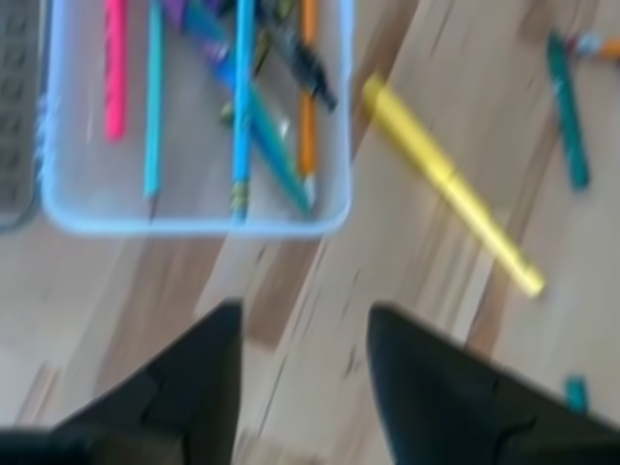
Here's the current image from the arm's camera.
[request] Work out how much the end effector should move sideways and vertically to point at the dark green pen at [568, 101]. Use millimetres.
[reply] 150mm to the right, then 32mm up.
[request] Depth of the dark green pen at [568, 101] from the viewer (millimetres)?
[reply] 275mm.
